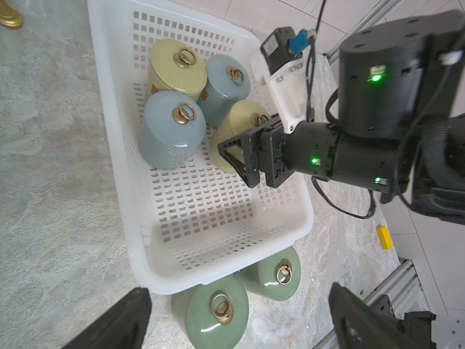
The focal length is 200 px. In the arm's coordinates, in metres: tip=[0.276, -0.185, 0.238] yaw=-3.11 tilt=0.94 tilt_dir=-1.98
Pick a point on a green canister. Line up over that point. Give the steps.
Green canister: at (271, 279)
Spot straight below the gripper: (178, 274)
Error right in the image ≈ 0.129 m
Error up in the image ≈ -0.011 m
Image right, in the arm's axes = (cos(yaw), sin(yaw)) = (cos(-3.11), sin(-3.11)) = (-1.000, -0.032)
Image up, in the arm's axes = (-sin(yaw), cos(yaw)) = (0.032, -1.000)
Move = error right * image right + error up * image up = 0.129 * (-1.000, -0.032) + (-0.011) * (0.032, -1.000) = (-0.129, 0.007) m
New position = tip + move = (0.276, -0.185) + (-0.129, 0.007) = (0.147, -0.178) m
Length of the move = sqrt((-0.129)^2 + 0.007^2) = 0.129 m
Lined up before the move (within 0.02 m)? 0.129 >= 0.02, so no
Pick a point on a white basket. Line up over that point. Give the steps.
White basket: at (203, 225)
Spot straight below the gripper: (178, 274)
Error right in the image ≈ 0.056 m
Error up in the image ≈ 0.062 m
Image right, in the arm's axes = (cos(yaw), sin(yaw)) = (cos(-3.11), sin(-3.11)) = (-1.000, -0.032)
Image up, in the arm's axes = (-sin(yaw), cos(yaw)) = (0.032, -1.000)
Move = error right * image right + error up * image up = 0.056 * (-1.000, -0.032) + 0.062 * (0.032, -1.000) = (-0.054, -0.064) m
New position = tip + move = (0.276, -0.185) + (-0.054, -0.064) = (0.222, -0.249) m
Length of the move = sqrt((-0.054)^2 + (-0.064)^2) = 0.084 m
Lined up before the move (within 0.02 m)? 0.084 >= 0.02, so no
